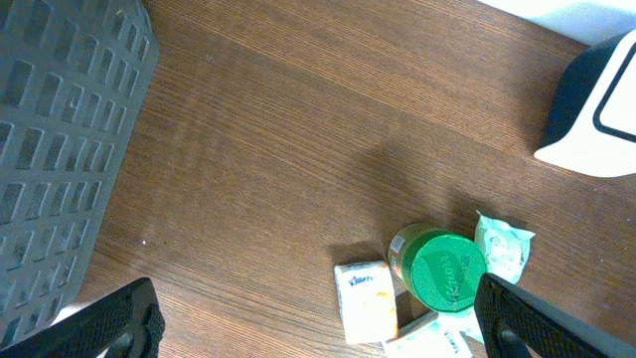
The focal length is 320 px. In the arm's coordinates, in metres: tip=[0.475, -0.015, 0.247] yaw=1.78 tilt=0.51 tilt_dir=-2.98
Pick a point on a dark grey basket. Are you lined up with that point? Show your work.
Dark grey basket: at (80, 49)
Going straight down, the gripper lands at: (311, 224)
Error right in the picture ≈ -0.162 m
Error up in the picture ≈ 0.129 m
Picture right, in the arm's axes = (cos(yaw), sin(yaw)) = (cos(1.78), sin(1.78)) = (-0.208, 0.978)
Picture up, in the arm's axes = (-sin(yaw), cos(yaw)) = (-0.978, -0.208)
Move = error right × picture right + error up × picture up = -0.162 × (-0.208, 0.978) + 0.129 × (-0.978, -0.208) = (-0.092, -0.185) m
New position = tip + move = (0.475, -0.015) + (-0.092, -0.185) = (0.383, -0.200) m
Distance to move = √((-0.092)² + (-0.185)²) = 0.207 m
Lined up (within 0.02 m)? 0.207 ≥ 0.02, so no
